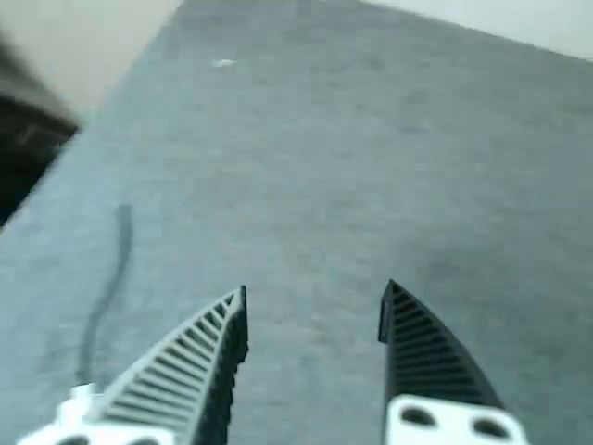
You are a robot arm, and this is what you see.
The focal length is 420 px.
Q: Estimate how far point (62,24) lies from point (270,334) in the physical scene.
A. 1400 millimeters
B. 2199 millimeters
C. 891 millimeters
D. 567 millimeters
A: D
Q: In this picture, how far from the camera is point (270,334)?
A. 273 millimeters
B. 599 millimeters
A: A
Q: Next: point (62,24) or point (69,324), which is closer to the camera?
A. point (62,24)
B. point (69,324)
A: B
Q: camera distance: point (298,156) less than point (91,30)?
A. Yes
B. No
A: A
